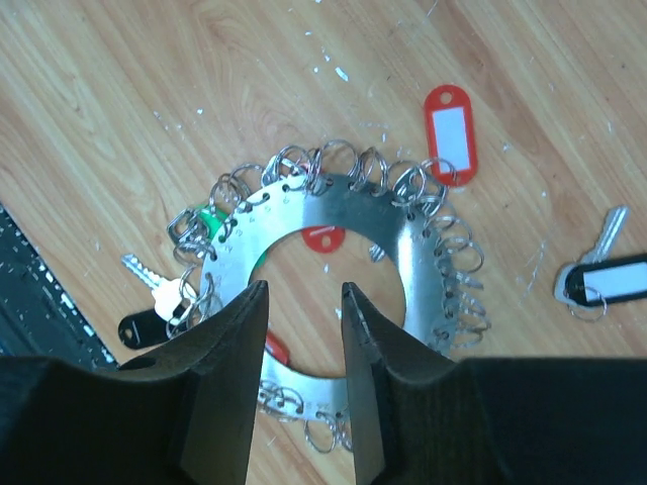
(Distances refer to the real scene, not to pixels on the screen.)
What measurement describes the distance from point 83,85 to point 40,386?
0.791ft

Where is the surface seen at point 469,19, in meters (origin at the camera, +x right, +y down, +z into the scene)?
(0.071, -0.104, 0.184)

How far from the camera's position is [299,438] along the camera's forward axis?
0.764 ft

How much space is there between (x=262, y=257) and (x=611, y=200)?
17.6cm

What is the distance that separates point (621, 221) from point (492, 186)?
0.202 ft

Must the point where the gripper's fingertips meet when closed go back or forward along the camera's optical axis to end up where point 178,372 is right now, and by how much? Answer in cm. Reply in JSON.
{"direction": "back", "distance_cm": 8.4}

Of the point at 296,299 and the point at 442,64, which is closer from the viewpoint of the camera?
the point at 442,64

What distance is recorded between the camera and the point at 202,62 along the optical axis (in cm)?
20.8

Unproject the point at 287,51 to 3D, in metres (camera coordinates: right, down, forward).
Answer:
(-0.017, -0.097, 0.200)

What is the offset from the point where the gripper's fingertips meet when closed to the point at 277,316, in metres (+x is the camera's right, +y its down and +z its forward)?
(-0.018, 0.024, 0.074)

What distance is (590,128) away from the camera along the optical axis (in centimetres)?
18.3

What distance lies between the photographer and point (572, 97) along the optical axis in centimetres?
18.2

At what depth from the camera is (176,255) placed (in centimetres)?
22.6

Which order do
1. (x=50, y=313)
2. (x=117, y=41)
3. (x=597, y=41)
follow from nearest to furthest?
(x=597, y=41)
(x=117, y=41)
(x=50, y=313)

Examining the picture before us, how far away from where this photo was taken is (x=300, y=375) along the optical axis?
0.223 m

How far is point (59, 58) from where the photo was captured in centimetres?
22.1

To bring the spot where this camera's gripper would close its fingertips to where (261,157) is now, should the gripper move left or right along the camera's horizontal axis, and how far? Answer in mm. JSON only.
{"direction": "left", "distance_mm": 25}

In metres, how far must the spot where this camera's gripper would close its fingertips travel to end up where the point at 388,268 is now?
0.073

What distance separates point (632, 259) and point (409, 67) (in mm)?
142

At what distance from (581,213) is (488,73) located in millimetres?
82

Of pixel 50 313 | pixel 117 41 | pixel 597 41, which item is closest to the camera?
pixel 597 41

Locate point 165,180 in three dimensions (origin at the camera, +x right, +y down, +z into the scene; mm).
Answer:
(-88, -34, 222)

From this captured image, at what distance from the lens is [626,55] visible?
0.578 feet

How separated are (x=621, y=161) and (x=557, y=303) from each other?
2.91 inches

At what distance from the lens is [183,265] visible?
0.228 m

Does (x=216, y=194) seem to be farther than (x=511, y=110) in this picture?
Yes

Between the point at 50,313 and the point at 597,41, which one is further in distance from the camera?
the point at 50,313
